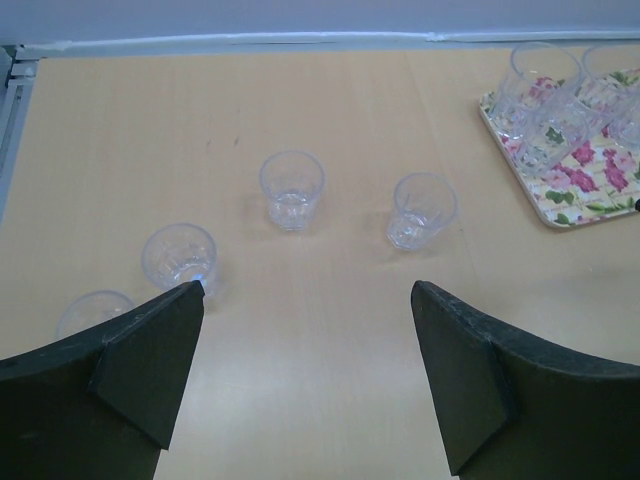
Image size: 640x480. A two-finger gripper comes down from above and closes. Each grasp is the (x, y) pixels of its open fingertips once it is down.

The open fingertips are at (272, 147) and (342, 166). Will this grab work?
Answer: No

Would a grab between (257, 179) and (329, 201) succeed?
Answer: Yes

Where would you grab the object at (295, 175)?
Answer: [[250, 189], [332, 191]]

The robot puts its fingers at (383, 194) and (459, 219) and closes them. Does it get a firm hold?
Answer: Yes

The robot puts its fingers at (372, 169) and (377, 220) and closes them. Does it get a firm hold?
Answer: No

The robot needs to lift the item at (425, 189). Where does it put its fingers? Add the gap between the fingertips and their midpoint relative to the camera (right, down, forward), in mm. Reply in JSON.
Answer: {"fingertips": [[386, 185], [461, 218]], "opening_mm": 88, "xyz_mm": [110, -48, 426]}

